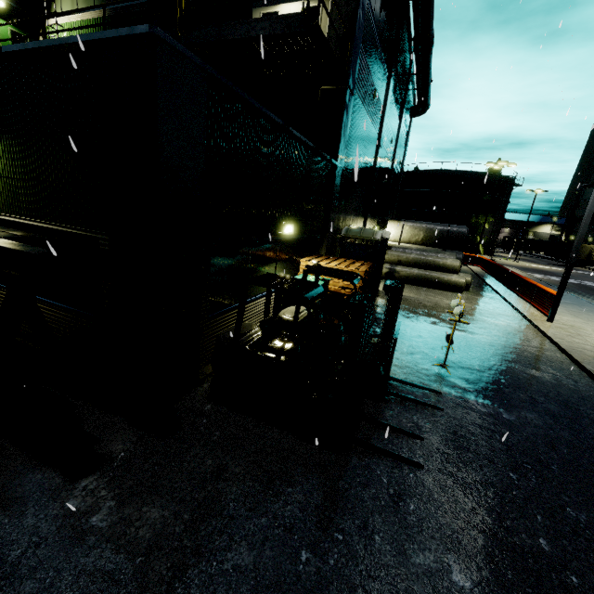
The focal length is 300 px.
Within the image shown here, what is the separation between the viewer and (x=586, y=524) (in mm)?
3662

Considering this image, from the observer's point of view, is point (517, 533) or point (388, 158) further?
point (388, 158)

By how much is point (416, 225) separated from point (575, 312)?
10.8 metres

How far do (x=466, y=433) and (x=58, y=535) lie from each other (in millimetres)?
5647

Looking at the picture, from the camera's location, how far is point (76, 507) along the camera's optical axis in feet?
10.4

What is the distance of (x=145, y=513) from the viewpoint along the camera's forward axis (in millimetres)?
3199

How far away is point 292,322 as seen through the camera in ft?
20.2

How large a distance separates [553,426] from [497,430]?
1294 mm

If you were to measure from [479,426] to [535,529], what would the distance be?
188cm

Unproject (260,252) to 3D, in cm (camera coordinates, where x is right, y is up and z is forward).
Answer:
(-93, 111, 750)

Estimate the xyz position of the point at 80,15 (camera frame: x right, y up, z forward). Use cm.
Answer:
(-1007, 1309, 1380)

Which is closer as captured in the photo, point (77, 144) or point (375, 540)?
point (375, 540)

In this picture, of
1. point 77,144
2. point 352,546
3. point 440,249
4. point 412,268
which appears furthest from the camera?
point 440,249

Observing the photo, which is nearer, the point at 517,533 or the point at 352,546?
the point at 352,546

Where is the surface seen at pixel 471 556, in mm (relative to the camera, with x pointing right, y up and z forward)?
(1857, -2753, 3152)

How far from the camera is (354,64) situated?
33.1ft

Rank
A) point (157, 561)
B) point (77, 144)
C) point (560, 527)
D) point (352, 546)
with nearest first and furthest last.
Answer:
point (157, 561) → point (352, 546) → point (560, 527) → point (77, 144)

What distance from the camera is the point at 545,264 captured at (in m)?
48.0

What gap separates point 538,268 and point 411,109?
2694cm

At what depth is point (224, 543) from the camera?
301cm

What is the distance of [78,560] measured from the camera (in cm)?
273

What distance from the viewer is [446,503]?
3730 millimetres

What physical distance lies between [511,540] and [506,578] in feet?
1.67
